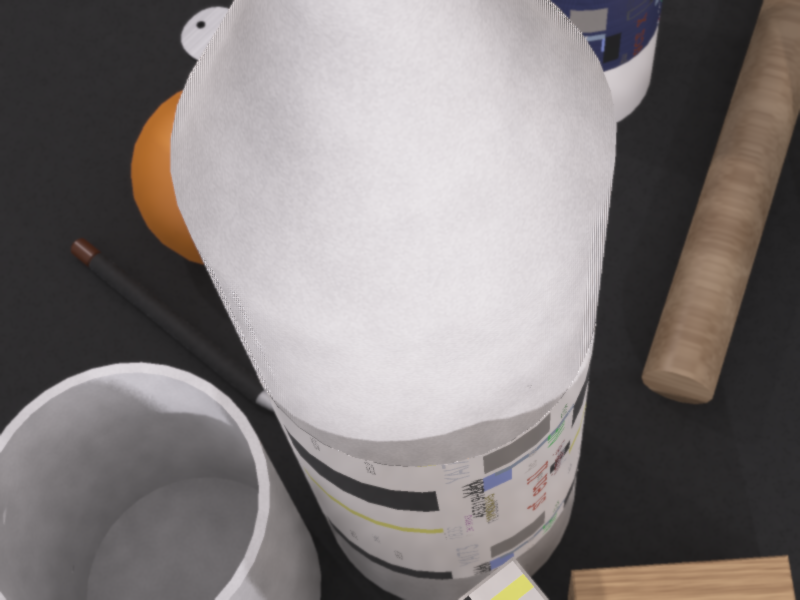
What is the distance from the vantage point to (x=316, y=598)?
0.459m

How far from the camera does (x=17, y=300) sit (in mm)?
523

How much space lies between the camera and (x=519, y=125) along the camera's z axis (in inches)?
9.30

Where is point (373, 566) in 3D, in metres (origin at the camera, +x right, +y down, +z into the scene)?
(-0.008, 0.085, 0.437)

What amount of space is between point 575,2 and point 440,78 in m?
0.251

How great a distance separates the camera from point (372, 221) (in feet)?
0.773

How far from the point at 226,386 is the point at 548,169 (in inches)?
10.94

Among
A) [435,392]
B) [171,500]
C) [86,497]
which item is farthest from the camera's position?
[171,500]

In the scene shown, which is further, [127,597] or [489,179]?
[127,597]

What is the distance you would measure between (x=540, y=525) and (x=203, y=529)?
128 mm

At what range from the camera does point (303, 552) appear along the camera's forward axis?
1.416 ft

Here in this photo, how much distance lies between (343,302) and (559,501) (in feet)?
0.615

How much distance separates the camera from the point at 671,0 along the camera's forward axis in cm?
55.6

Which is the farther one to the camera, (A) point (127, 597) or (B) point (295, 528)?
(A) point (127, 597)

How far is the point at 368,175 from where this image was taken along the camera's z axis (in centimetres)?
23.0

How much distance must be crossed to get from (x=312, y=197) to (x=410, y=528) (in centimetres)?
16.0

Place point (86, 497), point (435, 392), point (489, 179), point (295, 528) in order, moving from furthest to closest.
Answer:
point (86, 497), point (295, 528), point (435, 392), point (489, 179)

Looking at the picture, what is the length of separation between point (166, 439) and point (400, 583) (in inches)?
3.51

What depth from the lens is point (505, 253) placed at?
24.6 cm

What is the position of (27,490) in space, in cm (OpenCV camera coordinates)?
(-11.1, 5.7, 40.9)

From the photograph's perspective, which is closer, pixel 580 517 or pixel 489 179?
pixel 489 179

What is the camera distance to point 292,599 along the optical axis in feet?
1.384

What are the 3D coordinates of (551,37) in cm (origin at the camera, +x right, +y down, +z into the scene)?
(2.7, -4.7, 24.7)
